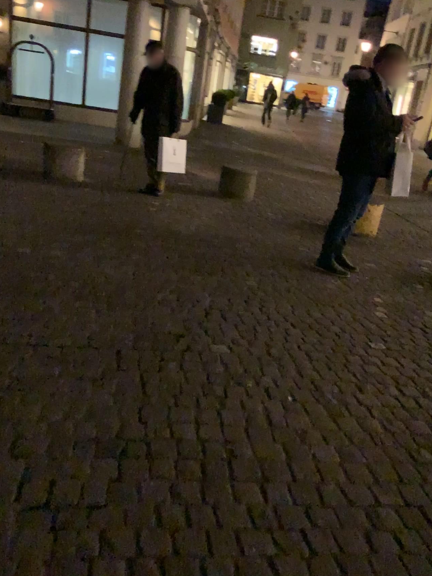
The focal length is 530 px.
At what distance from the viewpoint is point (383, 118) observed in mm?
4015

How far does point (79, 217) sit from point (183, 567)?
3.94m

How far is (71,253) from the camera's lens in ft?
13.1

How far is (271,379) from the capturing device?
2572 millimetres

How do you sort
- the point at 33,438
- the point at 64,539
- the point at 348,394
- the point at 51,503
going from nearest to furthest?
1. the point at 64,539
2. the point at 51,503
3. the point at 33,438
4. the point at 348,394

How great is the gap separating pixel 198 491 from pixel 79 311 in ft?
5.01

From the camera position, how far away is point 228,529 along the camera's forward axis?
1.62 metres

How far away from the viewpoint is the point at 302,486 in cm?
187

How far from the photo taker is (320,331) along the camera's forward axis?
10.7 feet

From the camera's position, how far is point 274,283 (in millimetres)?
3974

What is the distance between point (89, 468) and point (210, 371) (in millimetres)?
885

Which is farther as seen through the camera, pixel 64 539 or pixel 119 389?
pixel 119 389

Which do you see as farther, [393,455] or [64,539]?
[393,455]

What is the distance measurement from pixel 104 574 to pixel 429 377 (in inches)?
80.8

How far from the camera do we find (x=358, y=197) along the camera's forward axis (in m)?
4.23

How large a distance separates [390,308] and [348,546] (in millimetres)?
2468

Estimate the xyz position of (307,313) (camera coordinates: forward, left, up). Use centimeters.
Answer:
(350, -60, -17)

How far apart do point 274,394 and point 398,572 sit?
3.20 ft

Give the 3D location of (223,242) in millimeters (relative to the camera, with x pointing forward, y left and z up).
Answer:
(4810, -70, 406)

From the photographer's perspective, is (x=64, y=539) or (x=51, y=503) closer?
(x=64, y=539)

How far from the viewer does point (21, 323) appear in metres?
2.73

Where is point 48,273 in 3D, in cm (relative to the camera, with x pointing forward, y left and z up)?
(351, 109, 10)

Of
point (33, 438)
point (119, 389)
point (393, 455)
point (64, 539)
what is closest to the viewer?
point (64, 539)
